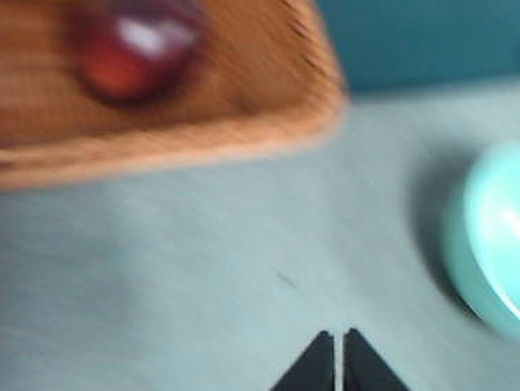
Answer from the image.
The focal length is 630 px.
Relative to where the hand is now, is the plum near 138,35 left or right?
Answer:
Left.
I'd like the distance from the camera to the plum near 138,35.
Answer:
28.2 cm.
